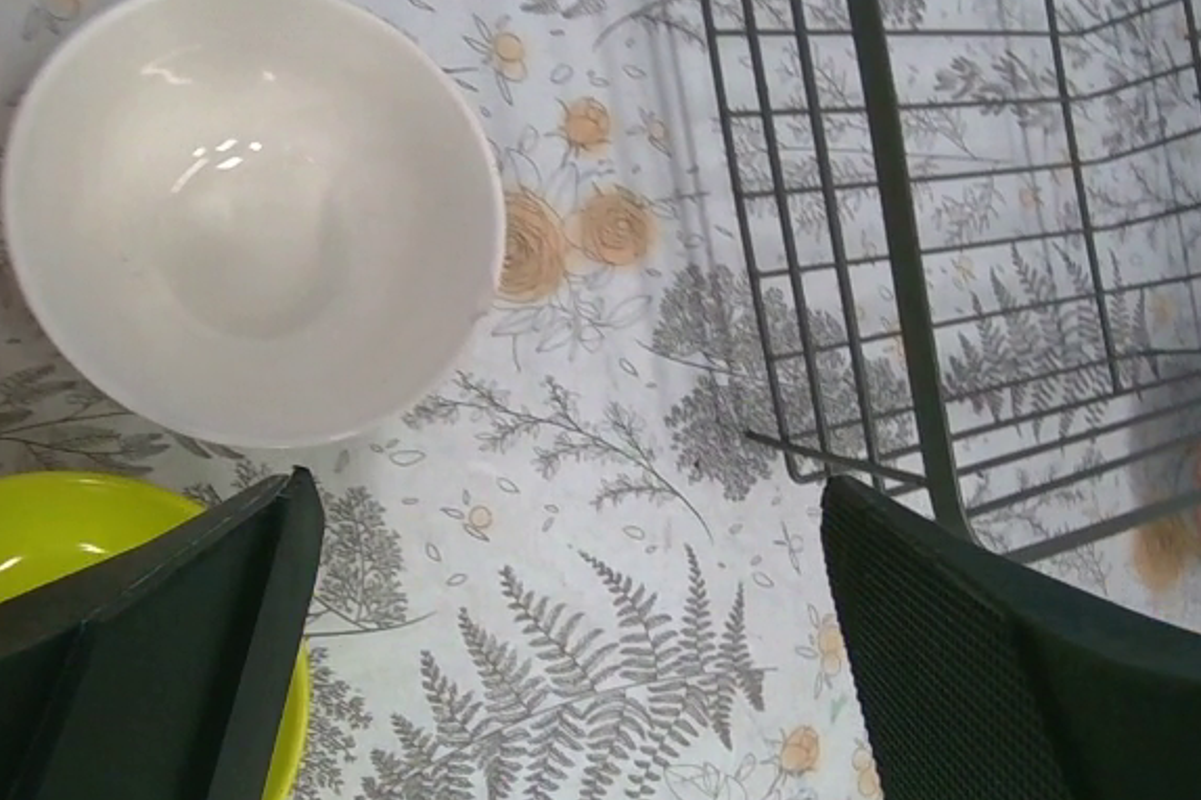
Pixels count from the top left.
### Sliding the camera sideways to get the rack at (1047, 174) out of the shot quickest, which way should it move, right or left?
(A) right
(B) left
(B)

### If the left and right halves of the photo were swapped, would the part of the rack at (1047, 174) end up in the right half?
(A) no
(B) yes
(A)

